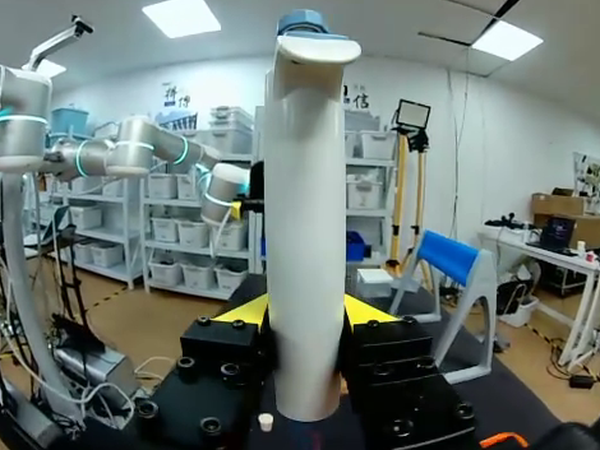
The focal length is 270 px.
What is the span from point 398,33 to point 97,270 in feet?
13.41

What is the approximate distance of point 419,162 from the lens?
2.19 meters

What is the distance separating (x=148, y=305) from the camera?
2.16 metres

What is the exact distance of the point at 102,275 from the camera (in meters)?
2.60

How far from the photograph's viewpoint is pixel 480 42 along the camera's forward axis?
1680mm

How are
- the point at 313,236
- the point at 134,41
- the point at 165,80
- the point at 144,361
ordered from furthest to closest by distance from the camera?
1. the point at 165,80
2. the point at 134,41
3. the point at 144,361
4. the point at 313,236

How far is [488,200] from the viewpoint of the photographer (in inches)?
101.52

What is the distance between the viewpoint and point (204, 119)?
2.69m

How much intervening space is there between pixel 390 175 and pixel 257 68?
1.84m

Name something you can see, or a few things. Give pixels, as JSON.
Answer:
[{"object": "white pipette", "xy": [305, 272]}]

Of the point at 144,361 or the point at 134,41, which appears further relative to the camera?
the point at 134,41

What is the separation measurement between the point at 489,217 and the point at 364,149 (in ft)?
6.06

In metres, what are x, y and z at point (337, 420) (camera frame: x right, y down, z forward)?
(0.057, 0.318, 0.348)

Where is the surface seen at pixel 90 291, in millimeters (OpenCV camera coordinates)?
(-2185, 753, 2124)

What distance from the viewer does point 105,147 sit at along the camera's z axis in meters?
0.63

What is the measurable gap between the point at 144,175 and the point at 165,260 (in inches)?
90.48

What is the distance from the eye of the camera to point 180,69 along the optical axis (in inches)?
103.58

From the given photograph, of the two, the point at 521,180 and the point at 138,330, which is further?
the point at 521,180
